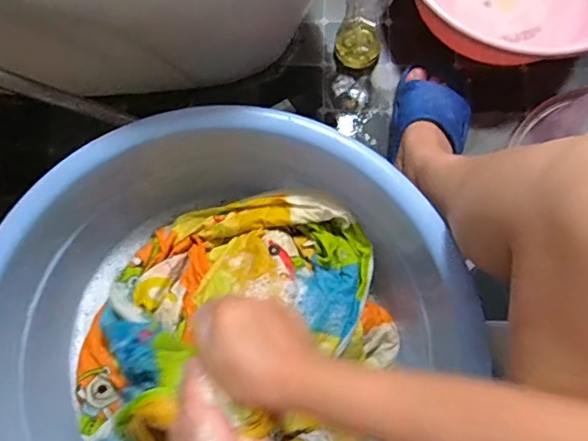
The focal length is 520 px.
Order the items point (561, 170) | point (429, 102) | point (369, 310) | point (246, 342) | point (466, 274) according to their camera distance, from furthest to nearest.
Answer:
point (429, 102), point (369, 310), point (466, 274), point (246, 342), point (561, 170)

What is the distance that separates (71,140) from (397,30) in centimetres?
54.5

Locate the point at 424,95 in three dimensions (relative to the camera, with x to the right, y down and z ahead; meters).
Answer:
(0.179, -0.173, 0.716)

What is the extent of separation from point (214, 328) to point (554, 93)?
650 millimetres

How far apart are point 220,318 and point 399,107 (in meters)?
0.450

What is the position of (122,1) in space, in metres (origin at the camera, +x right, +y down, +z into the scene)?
(-0.199, -0.255, 0.591)

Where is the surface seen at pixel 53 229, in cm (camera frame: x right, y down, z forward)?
(-26.7, 1.0, 57.7)

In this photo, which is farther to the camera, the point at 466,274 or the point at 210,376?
the point at 466,274

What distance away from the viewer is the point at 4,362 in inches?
20.69

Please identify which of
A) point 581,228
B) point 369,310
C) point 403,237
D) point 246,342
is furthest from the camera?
point 369,310

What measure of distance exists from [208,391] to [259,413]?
0.140ft

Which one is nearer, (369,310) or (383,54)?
(369,310)

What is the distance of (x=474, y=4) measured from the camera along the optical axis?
0.803 m

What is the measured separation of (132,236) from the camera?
675mm

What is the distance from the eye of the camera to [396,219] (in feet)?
1.793

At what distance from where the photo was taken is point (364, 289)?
59.9 cm

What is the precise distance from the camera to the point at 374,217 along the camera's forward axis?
0.585 meters

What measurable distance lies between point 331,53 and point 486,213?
0.476 meters

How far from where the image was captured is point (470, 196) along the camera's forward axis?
0.436 m

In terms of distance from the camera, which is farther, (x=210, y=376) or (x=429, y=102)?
(x=429, y=102)

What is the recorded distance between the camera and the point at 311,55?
0.785 m

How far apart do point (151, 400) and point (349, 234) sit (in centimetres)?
28.4

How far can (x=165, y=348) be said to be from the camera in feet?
1.568
